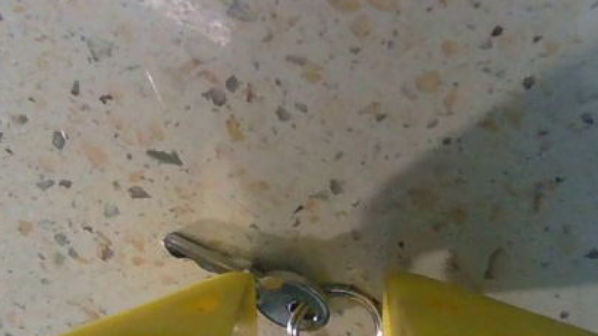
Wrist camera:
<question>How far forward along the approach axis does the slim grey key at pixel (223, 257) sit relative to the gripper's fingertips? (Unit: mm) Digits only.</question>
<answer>7</answer>
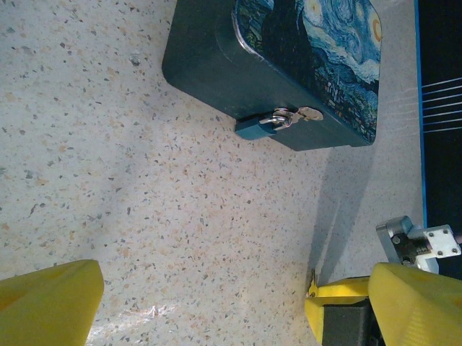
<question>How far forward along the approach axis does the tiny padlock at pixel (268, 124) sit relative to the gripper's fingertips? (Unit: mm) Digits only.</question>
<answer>144</answer>
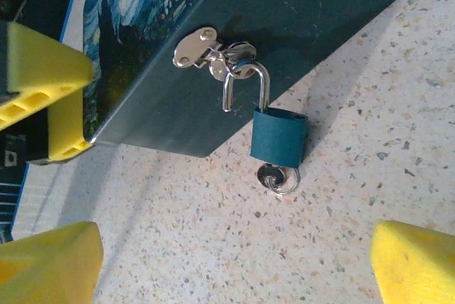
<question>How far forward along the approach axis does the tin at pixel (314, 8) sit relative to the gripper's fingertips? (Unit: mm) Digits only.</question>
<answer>70</answer>
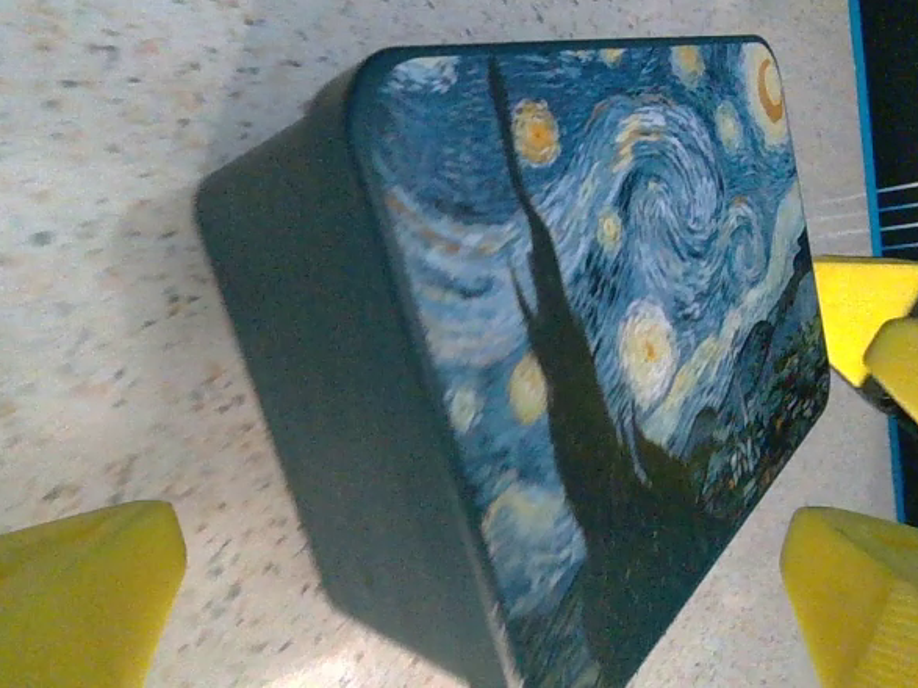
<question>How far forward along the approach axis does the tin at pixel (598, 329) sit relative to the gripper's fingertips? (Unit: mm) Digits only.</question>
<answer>41</answer>
